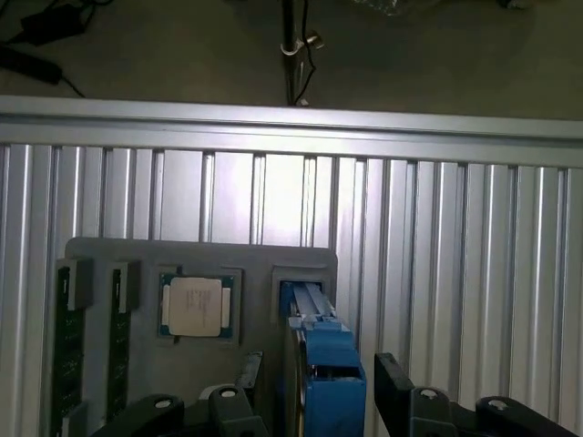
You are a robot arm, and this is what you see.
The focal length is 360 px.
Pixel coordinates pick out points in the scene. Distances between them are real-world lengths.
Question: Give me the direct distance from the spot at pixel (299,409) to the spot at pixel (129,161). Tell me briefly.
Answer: 231 millimeters

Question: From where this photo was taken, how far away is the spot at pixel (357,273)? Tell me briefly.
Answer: It's 276 millimeters away.

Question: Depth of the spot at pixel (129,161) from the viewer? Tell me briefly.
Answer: Its depth is about 277 millimeters.

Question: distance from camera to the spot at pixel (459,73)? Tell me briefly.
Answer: Estimated at 1112 millimeters.

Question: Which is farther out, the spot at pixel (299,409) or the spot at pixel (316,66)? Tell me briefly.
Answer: Looks like the spot at pixel (316,66).

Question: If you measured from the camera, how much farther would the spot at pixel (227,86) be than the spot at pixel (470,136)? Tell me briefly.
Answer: Depth difference is 837 millimeters.

